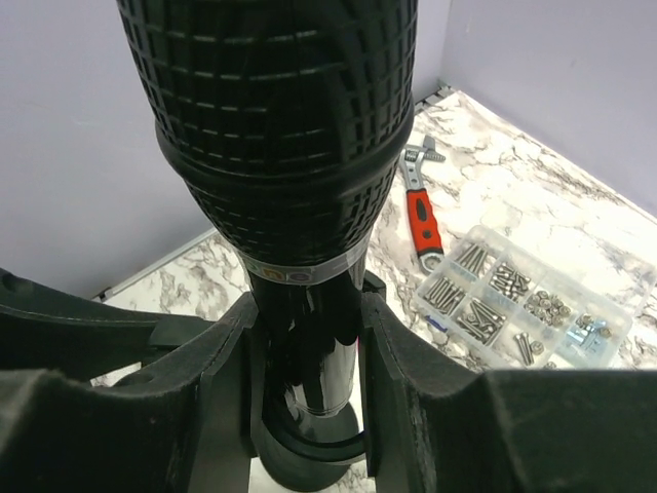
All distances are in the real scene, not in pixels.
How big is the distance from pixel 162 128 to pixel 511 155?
633 mm

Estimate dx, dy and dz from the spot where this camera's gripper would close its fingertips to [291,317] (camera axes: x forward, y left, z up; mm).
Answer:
(-36, 5, 0)

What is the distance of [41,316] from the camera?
0.423 feet

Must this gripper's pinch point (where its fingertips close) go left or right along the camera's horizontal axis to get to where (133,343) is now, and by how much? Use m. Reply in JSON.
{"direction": "left", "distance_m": 0.070}

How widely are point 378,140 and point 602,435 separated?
2.01 inches

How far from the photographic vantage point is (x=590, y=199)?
0.557m

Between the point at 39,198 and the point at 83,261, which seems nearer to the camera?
the point at 39,198

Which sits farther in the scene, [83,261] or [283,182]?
[83,261]

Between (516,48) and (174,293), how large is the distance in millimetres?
593

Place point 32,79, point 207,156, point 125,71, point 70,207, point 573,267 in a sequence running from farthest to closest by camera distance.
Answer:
point 573,267 > point 70,207 > point 125,71 > point 32,79 > point 207,156

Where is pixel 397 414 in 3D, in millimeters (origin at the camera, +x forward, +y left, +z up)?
(69, -11, -28)

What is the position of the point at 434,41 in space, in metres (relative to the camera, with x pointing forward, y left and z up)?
(0.656, -0.170, 0.340)

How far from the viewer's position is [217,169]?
0.219 ft

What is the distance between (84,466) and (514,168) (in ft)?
2.119

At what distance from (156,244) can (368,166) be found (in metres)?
0.583

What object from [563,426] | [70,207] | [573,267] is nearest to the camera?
[563,426]

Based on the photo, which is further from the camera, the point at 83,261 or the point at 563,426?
the point at 83,261

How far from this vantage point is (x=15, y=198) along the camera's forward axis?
42.7 cm

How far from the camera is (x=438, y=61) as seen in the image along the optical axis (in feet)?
2.285

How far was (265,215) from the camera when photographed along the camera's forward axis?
0.237ft

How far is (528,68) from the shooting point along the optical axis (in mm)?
575

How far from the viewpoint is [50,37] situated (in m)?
0.352

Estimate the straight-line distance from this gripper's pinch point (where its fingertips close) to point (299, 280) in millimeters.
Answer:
54

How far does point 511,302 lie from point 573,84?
12.11 inches

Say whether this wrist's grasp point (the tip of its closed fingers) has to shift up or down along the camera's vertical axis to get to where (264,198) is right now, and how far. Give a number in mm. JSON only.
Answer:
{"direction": "up", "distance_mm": 28}

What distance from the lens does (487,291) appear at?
1.621 feet

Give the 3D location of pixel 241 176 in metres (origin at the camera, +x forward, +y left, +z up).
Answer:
(0.066, 0.015, 0.012)
